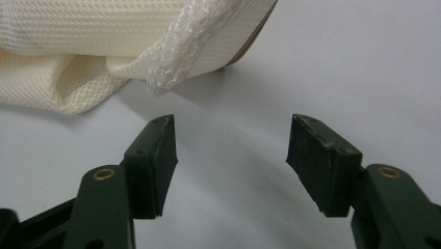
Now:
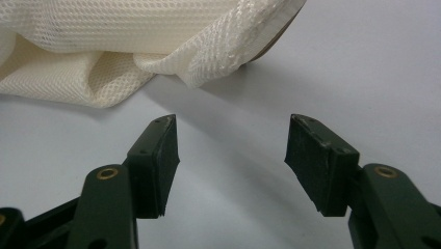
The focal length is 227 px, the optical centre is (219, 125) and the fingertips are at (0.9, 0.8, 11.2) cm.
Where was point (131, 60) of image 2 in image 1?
[102, 63]
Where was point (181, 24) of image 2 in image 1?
[150, 26]
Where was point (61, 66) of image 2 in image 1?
[28, 70]
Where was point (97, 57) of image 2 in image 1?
[68, 60]
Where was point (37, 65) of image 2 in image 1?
[3, 69]
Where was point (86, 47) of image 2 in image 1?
[53, 49]
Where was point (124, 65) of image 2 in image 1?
[95, 69]
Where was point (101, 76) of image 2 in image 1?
[71, 80]
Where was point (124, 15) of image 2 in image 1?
[88, 16]
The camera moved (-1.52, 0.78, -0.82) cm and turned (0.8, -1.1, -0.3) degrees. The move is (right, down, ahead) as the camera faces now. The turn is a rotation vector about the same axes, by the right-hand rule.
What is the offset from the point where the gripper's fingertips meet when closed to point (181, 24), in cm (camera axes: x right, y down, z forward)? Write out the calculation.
Match in image 1: (150, 26)
Lens distortion: small
Without the rotation = (150, 26) rotated by (-0.8, 1.1, 0.3) degrees = (156, 30)
Shift in x = 156 - 181 = -25 px
Pixels from centre = 156 - 219 = -63 px
Depth = (focal length · move right - pixels from centre · move ahead) / shift = (227 · (-1.52) - (-63) · (-0.82)) / (-25) = (-345.04 - 51.66) / (-25) = -396.7 / (-25) = 15.9 cm
Right of the camera = (x - centre x) · depth / focal length = (181 - 219) · 15.9 / 227 = -2.7 cm
Down from the camera = (y - centre y) · depth / focal length = (24 - 125) · 15.9 / 227 = -7.1 cm
From the fingertips = (right, down, depth) - fingertips = (-2.7, -7.1, 15.9) - (0.9, 0.8, 11.2) = (-3.6, -7.9, 4.7) cm
Between the fingers? no
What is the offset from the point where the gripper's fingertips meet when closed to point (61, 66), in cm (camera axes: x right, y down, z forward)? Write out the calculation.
Match in image 1: (28, 70)
Lens distortion: small
Without the rotation = (28, 70) rotated by (-0.8, 1.1, 0.3) degrees = (36, 73)
Shift in x = 36 - 61 = -25 px
Pixels from centre = 36 - 219 = -183 px
Depth = (focal length · move right - pixels from centre · move ahead) / shift = (227 · (-1.52) - (-183) · (-0.82)) / (-25) = (-345.04 - 150.06) / (-25) = -495.1 / (-25) = 19.8 cm
Right of the camera = (x - centre x) · depth / focal length = (61 - 219) · 19.8 / 227 = -13.8 cm
Down from the camera = (y - centre y) · depth / focal length = (66 - 125) · 19.8 / 227 = -5.1 cm
From the fingertips = (right, down, depth) - fingertips = (-13.8, -5.1, 19.8) - (0.9, 0.8, 11.2) = (-14.7, -5.9, 8.6) cm
Between the fingers? no
